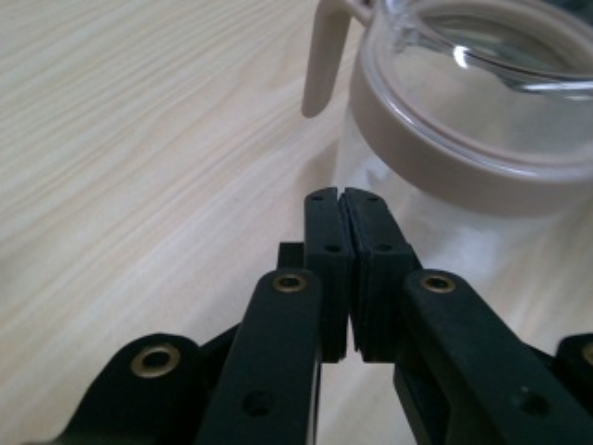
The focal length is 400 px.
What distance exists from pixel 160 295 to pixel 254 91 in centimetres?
12.7

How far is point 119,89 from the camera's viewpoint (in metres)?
0.227

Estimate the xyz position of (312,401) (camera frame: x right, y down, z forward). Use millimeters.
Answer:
(2, 24, 53)

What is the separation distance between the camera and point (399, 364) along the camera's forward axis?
0.081 m

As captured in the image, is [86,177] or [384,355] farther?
[86,177]

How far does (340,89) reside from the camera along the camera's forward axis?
23.4 cm

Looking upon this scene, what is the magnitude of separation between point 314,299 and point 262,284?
0.035 feet

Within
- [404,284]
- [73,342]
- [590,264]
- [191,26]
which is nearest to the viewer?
[404,284]

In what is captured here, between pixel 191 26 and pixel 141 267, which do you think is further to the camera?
pixel 191 26

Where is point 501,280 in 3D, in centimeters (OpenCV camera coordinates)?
(9.1, 2.6, 17.5)

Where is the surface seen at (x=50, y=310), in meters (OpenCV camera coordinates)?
(-0.096, 0.035, 0.161)

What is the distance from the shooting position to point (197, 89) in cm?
23.0

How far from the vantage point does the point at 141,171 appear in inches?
7.79

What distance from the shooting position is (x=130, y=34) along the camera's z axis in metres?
0.253

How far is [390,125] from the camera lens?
103 millimetres

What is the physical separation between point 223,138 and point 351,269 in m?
0.146

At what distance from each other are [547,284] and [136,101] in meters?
0.226

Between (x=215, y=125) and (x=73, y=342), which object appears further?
(x=215, y=125)

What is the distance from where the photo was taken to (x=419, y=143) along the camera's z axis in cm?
10.2

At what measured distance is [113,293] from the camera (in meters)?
0.166

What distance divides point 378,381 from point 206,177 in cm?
12.1

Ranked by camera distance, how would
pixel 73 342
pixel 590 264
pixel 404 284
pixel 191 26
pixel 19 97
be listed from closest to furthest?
pixel 404 284 → pixel 73 342 → pixel 590 264 → pixel 19 97 → pixel 191 26

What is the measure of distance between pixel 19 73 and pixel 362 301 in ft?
0.803
